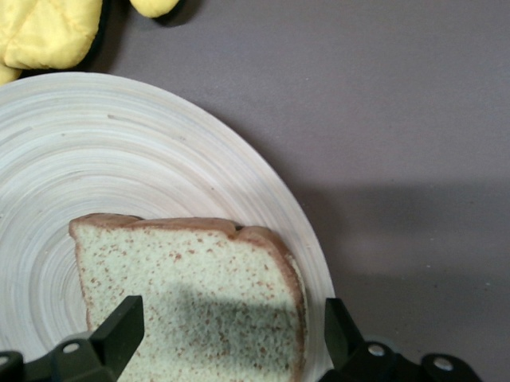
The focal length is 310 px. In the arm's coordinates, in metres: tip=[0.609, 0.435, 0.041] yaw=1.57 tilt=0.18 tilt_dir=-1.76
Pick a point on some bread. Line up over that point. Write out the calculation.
Bread: at (220, 286)
Where the gripper would land: (236, 304)
Offset right in the picture ≈ -0.009 m
Offset up in the picture ≈ 0.010 m
Picture right, in the arm's axes = (cos(yaw), sin(yaw)) = (cos(1.57), sin(1.57)) = (0.001, 1.000)
Picture up, in the arm's axes = (-sin(yaw), cos(yaw)) = (-1.000, 0.001)
Move = offset right * picture right + offset up * picture up = -0.009 * (0.001, 1.000) + 0.010 * (-1.000, 0.001) = (-0.010, -0.009) m
New position = tip + move = (0.609, 0.435) + (-0.010, -0.009) = (0.599, 0.426) m
Distance to move = sqrt((-0.010)^2 + (-0.009)^2) = 0.013 m
Already lined up (within 0.02 m)? 0.013 < 0.02, so yes
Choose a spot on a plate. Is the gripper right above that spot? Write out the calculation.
Plate: at (92, 142)
Where the gripper would land: (236, 304)
Offset right in the picture ≈ -0.092 m
Offset up in the picture ≈ 0.089 m
Picture right, in the arm's axes = (cos(yaw), sin(yaw)) = (cos(1.57), sin(1.57)) = (0.001, 1.000)
Picture up, in the arm's axes = (-sin(yaw), cos(yaw)) = (-1.000, 0.001)
Move = offset right * picture right + offset up * picture up = -0.092 * (0.001, 1.000) + 0.089 * (-1.000, 0.001) = (-0.089, -0.092) m
New position = tip + move = (0.609, 0.435) + (-0.089, -0.092) = (0.520, 0.343) m
Distance to move = sqrt((-0.089)^2 + (-0.092)^2) = 0.128 m
Lined up (within 0.02 m)? 0.128 >= 0.02, so no
